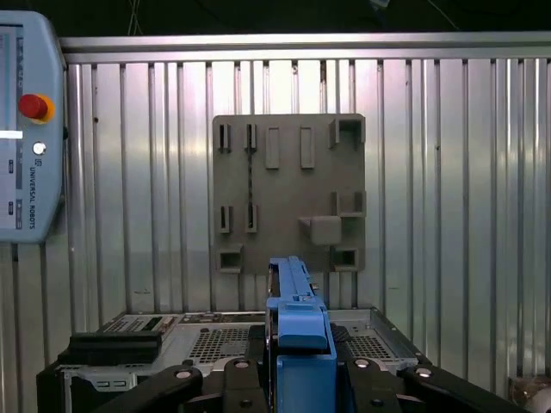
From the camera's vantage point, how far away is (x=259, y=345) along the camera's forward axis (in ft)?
0.435

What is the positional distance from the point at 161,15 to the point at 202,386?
148.8cm

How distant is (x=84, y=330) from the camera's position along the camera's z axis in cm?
48.1

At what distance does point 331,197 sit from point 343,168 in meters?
0.044

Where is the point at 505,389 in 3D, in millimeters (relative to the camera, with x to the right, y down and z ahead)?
(333, 257, 485)

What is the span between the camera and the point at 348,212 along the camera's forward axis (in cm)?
46.5

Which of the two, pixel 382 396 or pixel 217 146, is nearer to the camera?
pixel 382 396

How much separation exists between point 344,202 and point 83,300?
392 millimetres

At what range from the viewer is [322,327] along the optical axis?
0.409 ft

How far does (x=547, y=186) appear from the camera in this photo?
480mm

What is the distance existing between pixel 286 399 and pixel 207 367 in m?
0.221

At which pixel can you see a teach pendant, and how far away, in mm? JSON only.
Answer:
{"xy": [25, 129], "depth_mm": 435}

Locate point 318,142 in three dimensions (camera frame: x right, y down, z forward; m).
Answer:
(0.061, -0.093, 0.467)

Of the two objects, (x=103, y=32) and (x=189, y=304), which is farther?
(x=103, y=32)

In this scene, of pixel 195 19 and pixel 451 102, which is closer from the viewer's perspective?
pixel 451 102

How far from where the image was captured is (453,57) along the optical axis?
18.66 inches

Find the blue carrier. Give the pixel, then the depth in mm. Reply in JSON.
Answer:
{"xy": [296, 318], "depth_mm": 127}

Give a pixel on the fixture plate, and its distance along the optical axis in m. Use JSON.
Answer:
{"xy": [289, 194], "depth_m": 0.469}

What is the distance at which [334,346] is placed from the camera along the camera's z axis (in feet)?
0.439

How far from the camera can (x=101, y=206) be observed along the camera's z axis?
0.477 metres
